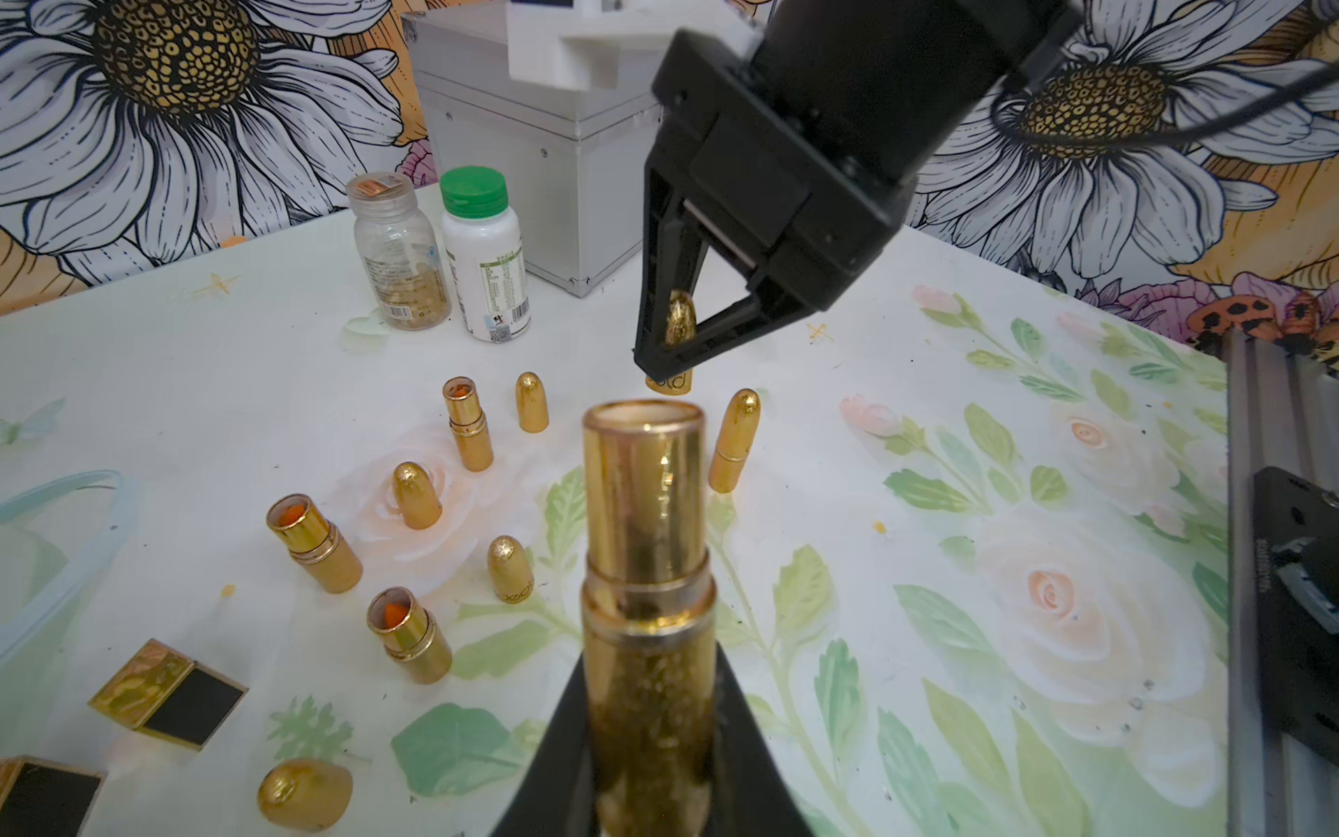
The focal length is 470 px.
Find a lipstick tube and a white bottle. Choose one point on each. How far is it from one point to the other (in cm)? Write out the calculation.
Lipstick tube: pixel (639, 759), depth ≈ 6.3 cm
White bottle: pixel (481, 228), depth ≈ 30.4 cm
Gap in the image plane ≈ 18.7 cm
Depth gap = 30.4 − 6.3 = 24.1 cm
Straight-line distance = √(gap in the image plane² + depth gap²) = √(18.7² + 24.1²) = 30.5 cm
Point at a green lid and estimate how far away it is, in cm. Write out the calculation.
Location: (471, 184)
Edges: (441, 192), (506, 192)
Span in pixels = 506 − 441 = 65 px
Physical span ≈ 3.9 cm
Distance = focal length × physical span ÷ span in pixels = 470 × 3.9 ÷ 65 = 28.2 cm
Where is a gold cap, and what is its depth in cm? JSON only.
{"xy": [415, 495], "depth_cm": 24.8}
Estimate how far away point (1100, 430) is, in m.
0.36
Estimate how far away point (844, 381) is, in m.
0.37
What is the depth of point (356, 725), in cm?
20.2
